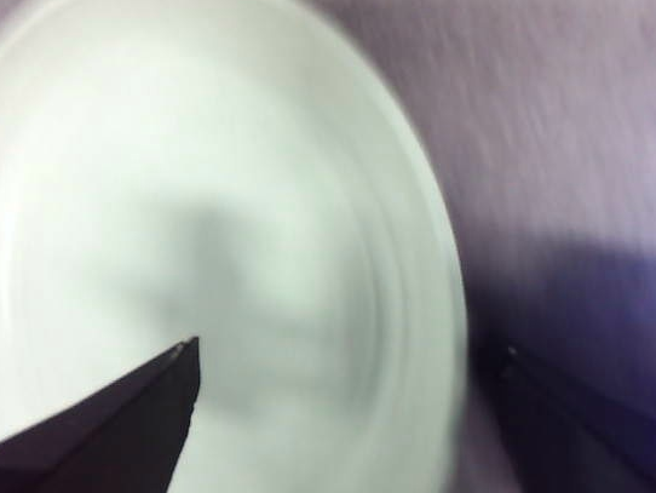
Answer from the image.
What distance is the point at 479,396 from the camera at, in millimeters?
135 mm.
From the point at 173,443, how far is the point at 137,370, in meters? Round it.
My estimate is 0.02 m.
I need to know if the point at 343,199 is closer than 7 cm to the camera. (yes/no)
No.
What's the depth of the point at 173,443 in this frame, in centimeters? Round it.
I'd estimate 12 cm.
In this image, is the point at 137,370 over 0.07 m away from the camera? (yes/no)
Yes.
